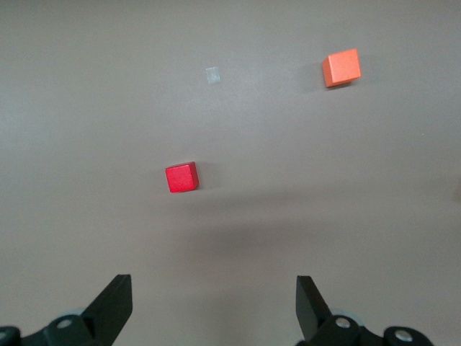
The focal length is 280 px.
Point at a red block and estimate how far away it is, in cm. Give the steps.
Location: (181, 176)
Edge pixels: (167, 181), (196, 174)
Size in pixels = √((196 − 167)² + (181 − 174)²) = 30 px
True size ≈ 5.8 cm
Distance from the camera = focal length × true size / size in pixels = 280 × 5.8 / 30 = 54.1 cm
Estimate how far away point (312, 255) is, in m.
0.59
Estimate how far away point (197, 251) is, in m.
0.60
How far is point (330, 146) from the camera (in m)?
0.56
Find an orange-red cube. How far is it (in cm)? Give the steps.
Location: (341, 65)
Edge pixels: (337, 53), (345, 83)
Size in pixels = √((345 − 337)² + (83 − 53)²) = 31 px
True size ≈ 5.4 cm
Distance from the camera = focal length × true size / size in pixels = 280 × 5.4 / 31 = 48.8 cm
